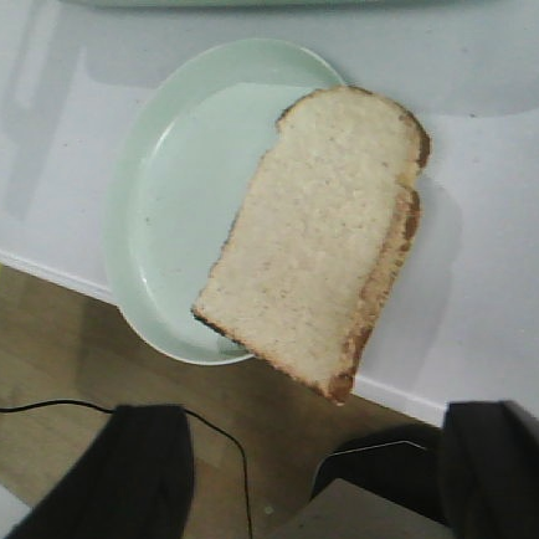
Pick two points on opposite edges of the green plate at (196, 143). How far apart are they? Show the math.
Actual size ≈ 18.5 cm
Opposite edges: (154, 346), (258, 39)
Size in the image = √((258 − 154)² + (346 − 39)²) = 324 px
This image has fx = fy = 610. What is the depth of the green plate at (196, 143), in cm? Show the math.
Distance = focal length × actual size / size in the image = 610 × 18.5 / 324 = 34.8 cm
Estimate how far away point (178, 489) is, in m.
0.109
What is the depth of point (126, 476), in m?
0.098
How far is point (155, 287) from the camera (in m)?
0.381
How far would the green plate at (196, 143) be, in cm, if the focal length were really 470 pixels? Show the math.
Distance = focal length × actual size / size in the image = 470 × 18.5 / 324 = 26.8 cm
